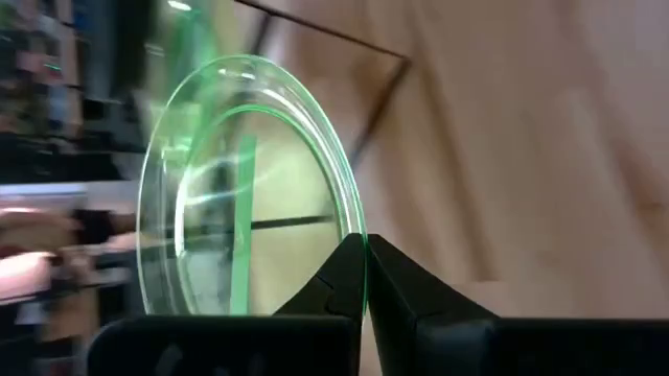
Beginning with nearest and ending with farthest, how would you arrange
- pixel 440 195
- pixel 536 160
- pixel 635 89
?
pixel 635 89
pixel 536 160
pixel 440 195

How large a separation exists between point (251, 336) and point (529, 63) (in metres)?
0.275

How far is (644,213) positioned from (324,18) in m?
0.350

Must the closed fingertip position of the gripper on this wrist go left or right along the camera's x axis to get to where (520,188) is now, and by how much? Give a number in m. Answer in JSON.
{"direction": "right", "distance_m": 0.126}

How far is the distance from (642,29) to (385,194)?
0.216 meters

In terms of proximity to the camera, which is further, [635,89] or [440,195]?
[440,195]

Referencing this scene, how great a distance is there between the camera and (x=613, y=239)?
0.211 meters

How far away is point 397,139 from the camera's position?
32.4cm

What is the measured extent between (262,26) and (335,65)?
184mm

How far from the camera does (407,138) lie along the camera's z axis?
316 millimetres

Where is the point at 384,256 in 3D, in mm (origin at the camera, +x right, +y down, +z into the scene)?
(12, 17, 86)

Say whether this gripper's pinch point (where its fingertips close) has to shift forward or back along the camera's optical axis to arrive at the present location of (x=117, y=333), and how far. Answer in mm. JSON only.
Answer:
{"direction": "back", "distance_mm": 76}

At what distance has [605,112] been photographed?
211mm

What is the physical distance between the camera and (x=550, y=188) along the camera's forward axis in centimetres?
23.6

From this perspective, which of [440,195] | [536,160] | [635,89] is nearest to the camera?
[635,89]

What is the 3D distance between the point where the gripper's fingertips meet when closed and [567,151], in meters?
0.193

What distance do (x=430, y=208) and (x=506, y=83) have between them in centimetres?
11.7

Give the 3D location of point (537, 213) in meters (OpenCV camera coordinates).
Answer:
(0.145, 0.016, 0.242)

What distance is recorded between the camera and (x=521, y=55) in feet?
0.801

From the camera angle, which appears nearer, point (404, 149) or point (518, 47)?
point (518, 47)

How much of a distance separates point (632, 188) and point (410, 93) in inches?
7.08

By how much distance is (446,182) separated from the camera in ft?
0.952

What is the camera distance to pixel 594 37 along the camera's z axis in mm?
214

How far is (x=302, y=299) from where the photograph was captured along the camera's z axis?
64 mm

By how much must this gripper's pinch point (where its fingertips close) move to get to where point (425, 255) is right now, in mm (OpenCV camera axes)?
(71, 39, 196)

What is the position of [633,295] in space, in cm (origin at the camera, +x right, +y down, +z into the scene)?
(18.2, 6.4, 20.5)
